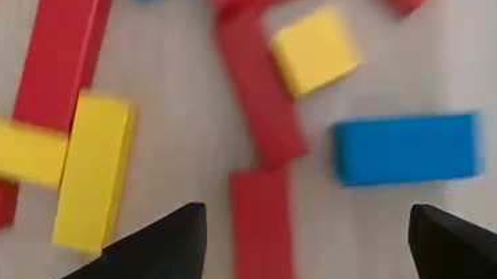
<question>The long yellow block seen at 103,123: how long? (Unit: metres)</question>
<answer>About 0.075 meters</answer>
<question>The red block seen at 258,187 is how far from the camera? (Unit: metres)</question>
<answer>About 0.209 meters</answer>
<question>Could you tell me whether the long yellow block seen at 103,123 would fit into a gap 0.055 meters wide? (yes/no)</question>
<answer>Yes</answer>
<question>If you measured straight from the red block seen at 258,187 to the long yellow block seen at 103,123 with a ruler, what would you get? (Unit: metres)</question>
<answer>About 0.081 meters</answer>
